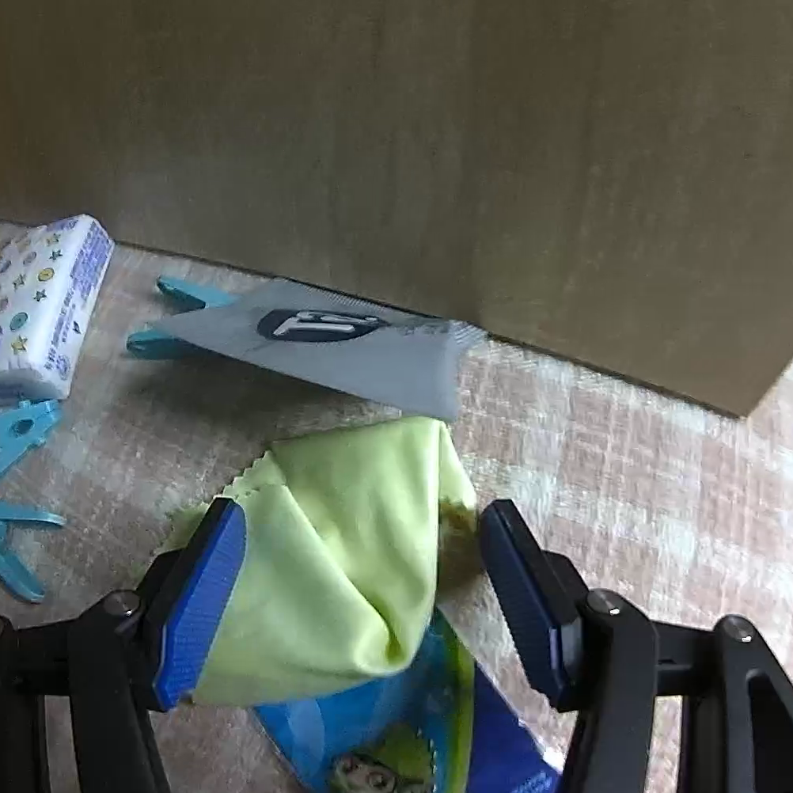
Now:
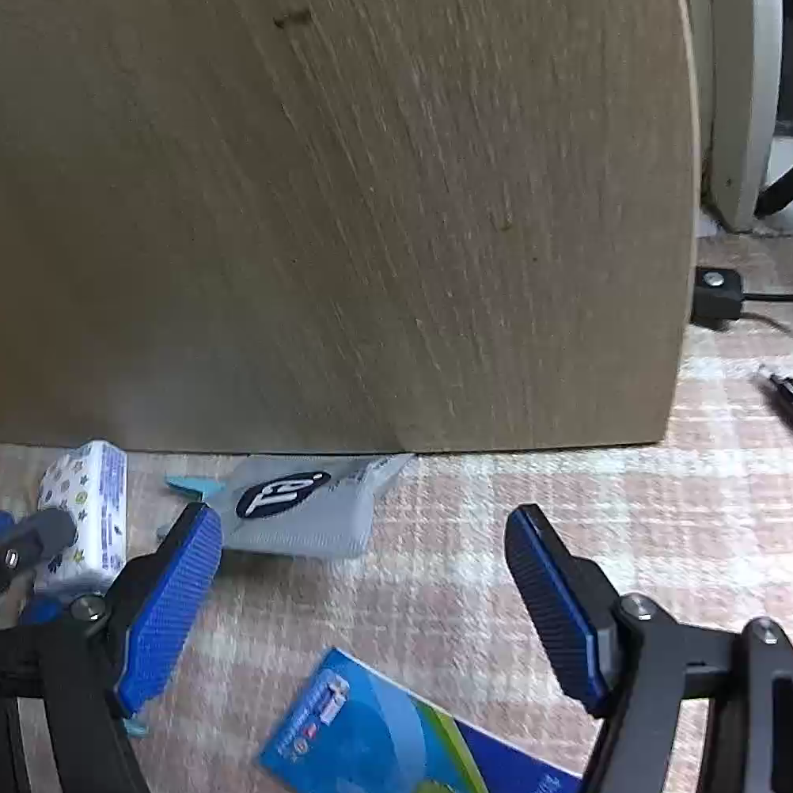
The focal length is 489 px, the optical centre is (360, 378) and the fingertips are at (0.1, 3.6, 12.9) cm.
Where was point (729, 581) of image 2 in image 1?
[772, 586]
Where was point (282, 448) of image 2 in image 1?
[324, 281]
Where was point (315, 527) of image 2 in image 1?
[378, 370]
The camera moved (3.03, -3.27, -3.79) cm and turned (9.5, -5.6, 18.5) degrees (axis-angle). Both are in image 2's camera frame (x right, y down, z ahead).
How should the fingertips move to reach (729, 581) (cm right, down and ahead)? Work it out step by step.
Same point in image 1: (772, 586)
Lens distortion: too large to triangulate
Depth ≈ 11.5 cm
Right of the camera ≈ 12.0 cm
Down from the camera ≈ 6.6 cm
Offset = (right, down, depth) - fingertips = (12.0, 6.6, 11.5) - (0.1, 3.6, 12.9) = (11.9, 3.0, -1.4) cm
Between the fingers? no
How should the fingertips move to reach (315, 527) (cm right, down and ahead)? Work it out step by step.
Same point in image 1: (378, 370)
Lens distortion: small
Without the rotation = (378, 370) rotated by (-9.5, 5.6, -18.5) degrees = (435, 437)
Shift in x = 435 - 315 = 120 px
Pixels from centre = 435 - 360 = 75 px
Depth = (focal length * move right - pixels from centre * move ahead) / shift = (489 * 3.03 - 75 * (-3.79)) / 120 = (1481.67 - (-284.25)) / 120 = 1765.92 / 120 = 14.7 cm
Right of the camera = (x - centre x) * depth / focal length = (315 - 360) * 14.7 / 489 = -1.4 cm
Down from the camera = (y - centre y) * depth / focal length = (527 - 378) * 14.7 / 489 = 4.5 cm
Offset = (right, down, depth) - fingertips = (-1.4, 4.5, 14.7) - (0.1, 3.6, 12.9) = (-1.5, 0.9, 1.8) cm
Between the fingers? maybe
